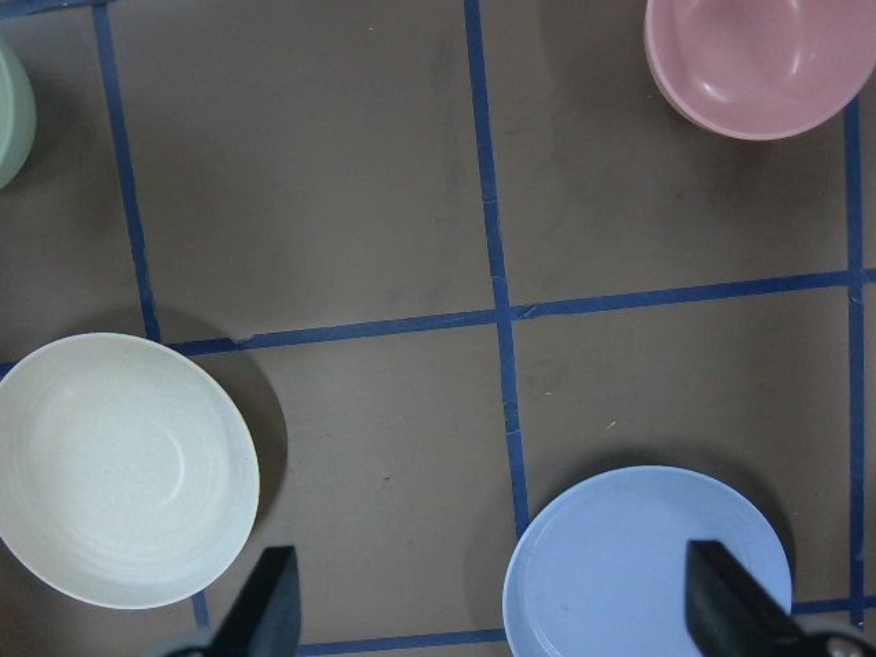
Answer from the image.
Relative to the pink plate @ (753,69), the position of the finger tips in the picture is lower.
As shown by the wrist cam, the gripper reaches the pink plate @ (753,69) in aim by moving up.
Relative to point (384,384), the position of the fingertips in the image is lower.
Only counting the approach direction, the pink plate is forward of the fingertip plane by 261 millimetres.
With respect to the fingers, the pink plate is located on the right.
